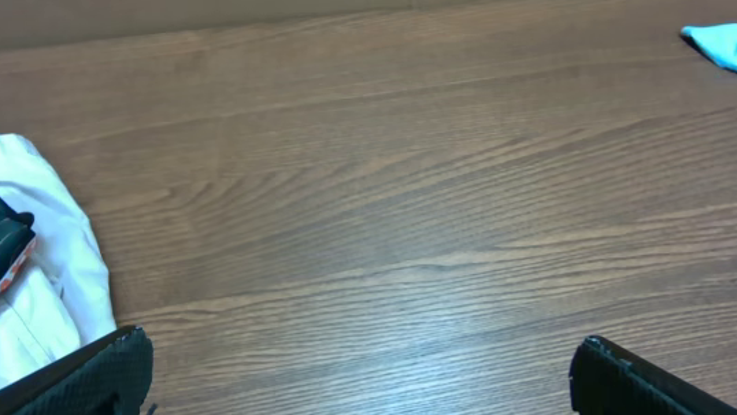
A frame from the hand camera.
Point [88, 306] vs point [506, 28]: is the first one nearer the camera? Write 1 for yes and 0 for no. 1
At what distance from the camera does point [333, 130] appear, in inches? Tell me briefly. It's roughly 18.9 in from the lens.
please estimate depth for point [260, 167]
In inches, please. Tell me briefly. Close to 17.6 in.
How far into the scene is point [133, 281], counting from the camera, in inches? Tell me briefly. Close to 14.9 in.
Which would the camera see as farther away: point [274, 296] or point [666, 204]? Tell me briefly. Point [666, 204] sits farther back.
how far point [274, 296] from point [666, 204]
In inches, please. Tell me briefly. Around 15.2 in.
